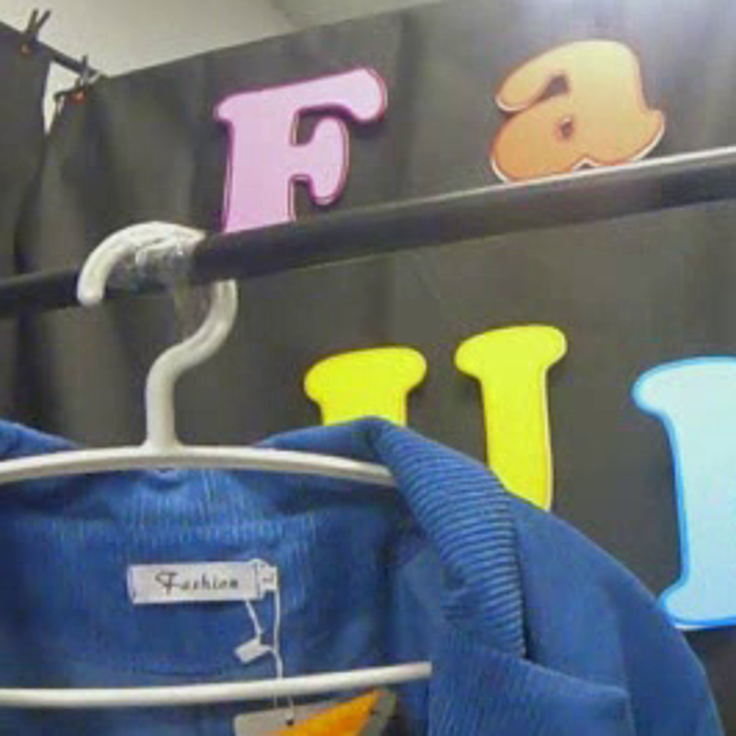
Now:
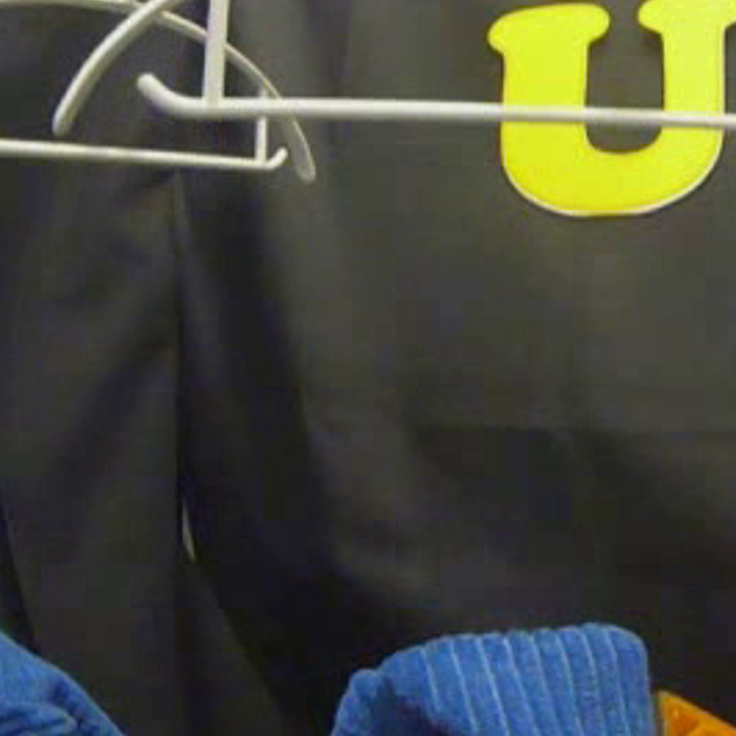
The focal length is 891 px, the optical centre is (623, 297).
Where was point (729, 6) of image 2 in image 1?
[549, 343]
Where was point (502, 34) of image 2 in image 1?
[319, 382]
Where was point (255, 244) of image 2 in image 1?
hidden
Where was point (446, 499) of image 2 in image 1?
out of view
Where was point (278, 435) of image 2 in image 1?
out of view
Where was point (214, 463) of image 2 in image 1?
out of view
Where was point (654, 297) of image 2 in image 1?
hidden
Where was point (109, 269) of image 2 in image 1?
out of view
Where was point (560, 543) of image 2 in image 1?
out of view
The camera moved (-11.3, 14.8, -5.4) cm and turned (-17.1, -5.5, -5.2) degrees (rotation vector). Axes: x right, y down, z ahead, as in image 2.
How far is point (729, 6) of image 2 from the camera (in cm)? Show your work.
In image 1: (549, 343)
Lens distortion: too large to triangulate
Depth ≈ 105.9 cm
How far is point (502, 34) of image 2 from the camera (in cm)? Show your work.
In image 1: (319, 382)
Lens distortion: too large to triangulate
Depth ≈ 113.5 cm
